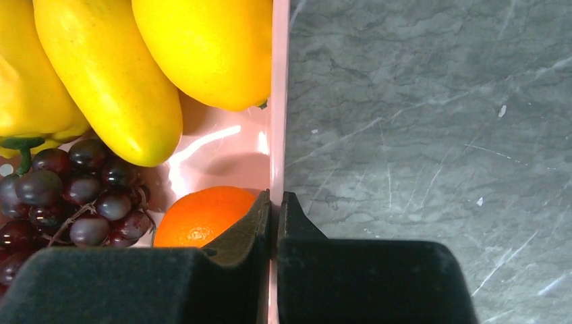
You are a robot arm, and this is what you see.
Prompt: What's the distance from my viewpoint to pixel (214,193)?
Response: ~17.3 cm.

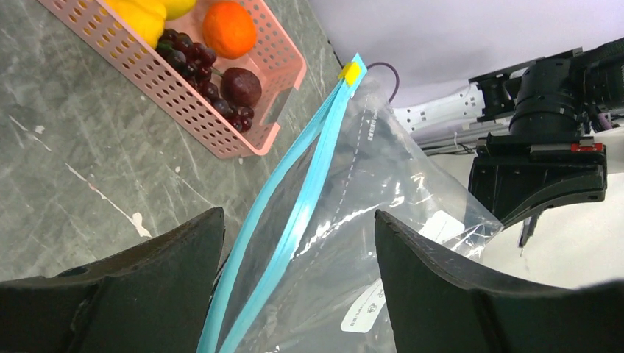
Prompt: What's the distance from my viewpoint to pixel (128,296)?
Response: ~7.2 cm.

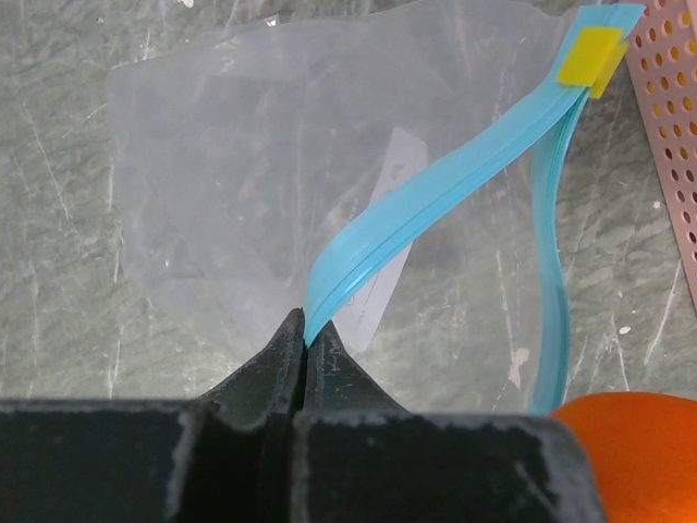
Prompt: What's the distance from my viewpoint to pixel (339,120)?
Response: ~33.5 cm.

